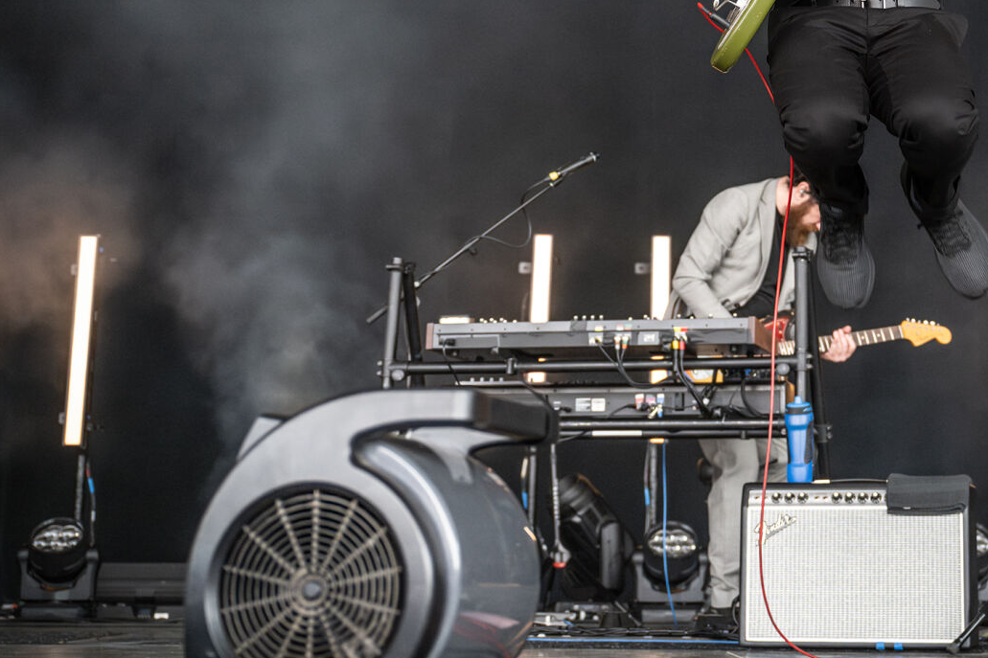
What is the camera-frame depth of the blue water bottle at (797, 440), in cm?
337.3
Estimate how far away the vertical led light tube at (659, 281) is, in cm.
557.4
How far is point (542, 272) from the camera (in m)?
5.44
